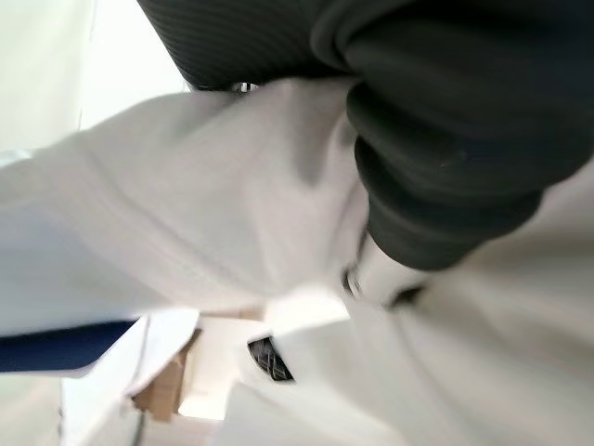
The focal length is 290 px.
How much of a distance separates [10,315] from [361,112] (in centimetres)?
15.9

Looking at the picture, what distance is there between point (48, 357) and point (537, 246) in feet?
0.57

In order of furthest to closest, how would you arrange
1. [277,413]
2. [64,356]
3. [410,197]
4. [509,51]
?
[277,413]
[64,356]
[410,197]
[509,51]

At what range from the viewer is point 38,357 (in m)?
0.11

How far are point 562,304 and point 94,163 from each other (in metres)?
0.16

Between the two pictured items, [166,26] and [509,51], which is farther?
[166,26]

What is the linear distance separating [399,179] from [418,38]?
0.03 metres

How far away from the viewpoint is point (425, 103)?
0.06 metres

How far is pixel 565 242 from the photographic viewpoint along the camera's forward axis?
8.6 cm

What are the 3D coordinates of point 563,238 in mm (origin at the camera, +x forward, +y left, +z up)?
(86, -77, 0)

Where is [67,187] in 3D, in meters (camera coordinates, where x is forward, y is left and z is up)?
(0.107, 0.086, 0.019)

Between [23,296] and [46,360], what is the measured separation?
0.099ft

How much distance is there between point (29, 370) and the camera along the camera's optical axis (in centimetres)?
10.4

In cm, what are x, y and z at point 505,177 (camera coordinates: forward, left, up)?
(6.1, -4.2, 1.3)

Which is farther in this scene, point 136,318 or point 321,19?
point 136,318

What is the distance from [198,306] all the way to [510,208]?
0.341 ft

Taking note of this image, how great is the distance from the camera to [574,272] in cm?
8.4

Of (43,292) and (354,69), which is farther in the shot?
(43,292)

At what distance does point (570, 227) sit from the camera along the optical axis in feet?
0.28

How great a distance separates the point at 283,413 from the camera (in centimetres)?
15.6

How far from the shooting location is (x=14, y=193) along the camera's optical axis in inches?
4.25

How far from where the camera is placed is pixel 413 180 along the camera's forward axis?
6.7 cm

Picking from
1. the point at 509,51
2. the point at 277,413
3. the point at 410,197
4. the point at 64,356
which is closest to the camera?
the point at 509,51
